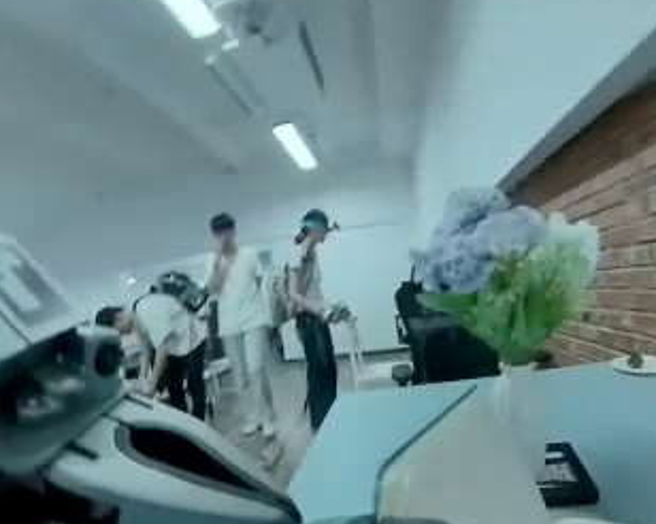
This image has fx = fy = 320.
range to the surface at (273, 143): 4.413 m
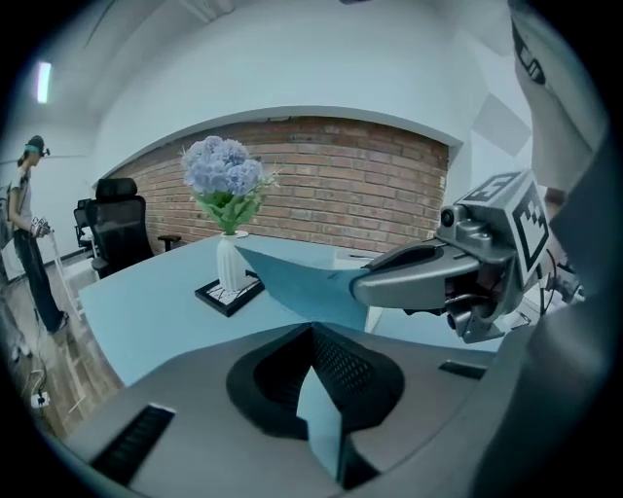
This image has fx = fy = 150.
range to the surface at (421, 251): 0.129 m
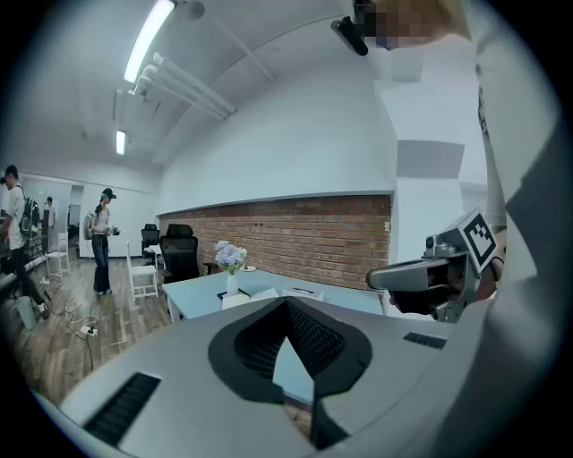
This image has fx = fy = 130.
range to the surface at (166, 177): 2.665 m
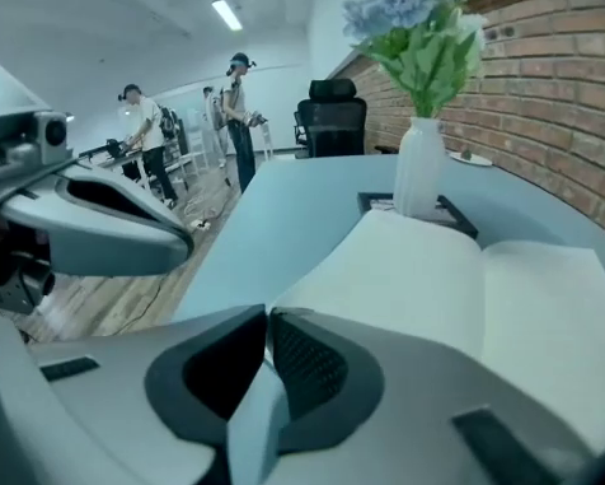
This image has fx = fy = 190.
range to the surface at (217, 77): 2.783 m
